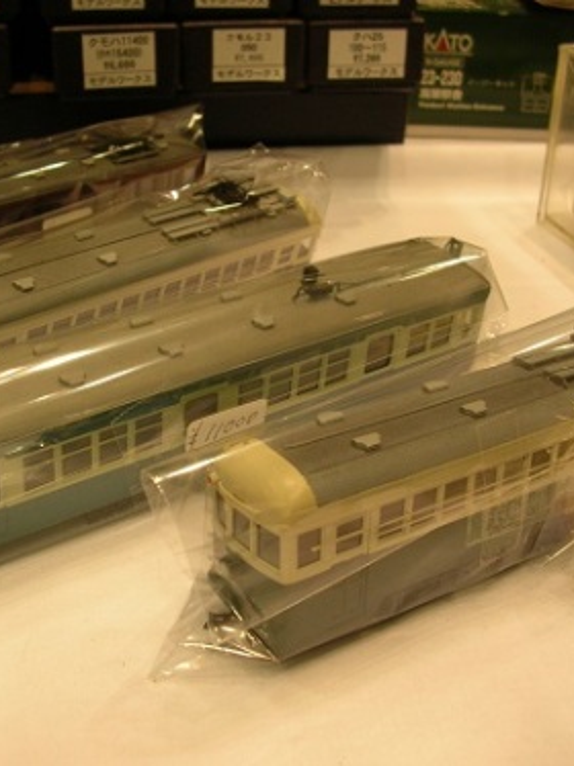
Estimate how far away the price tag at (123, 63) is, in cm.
56.3
